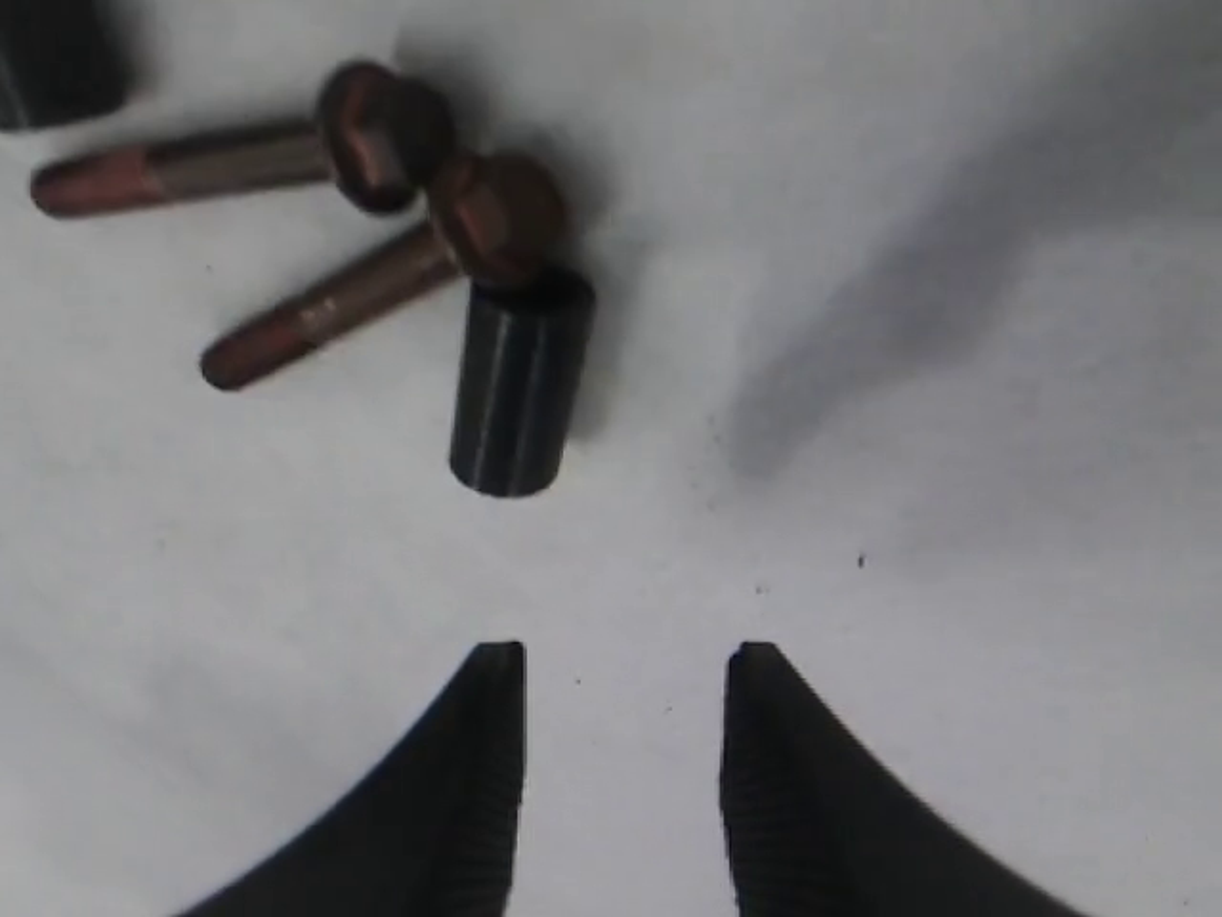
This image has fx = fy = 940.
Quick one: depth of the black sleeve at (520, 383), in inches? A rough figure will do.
5 inches
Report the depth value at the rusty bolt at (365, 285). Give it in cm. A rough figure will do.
14 centimeters
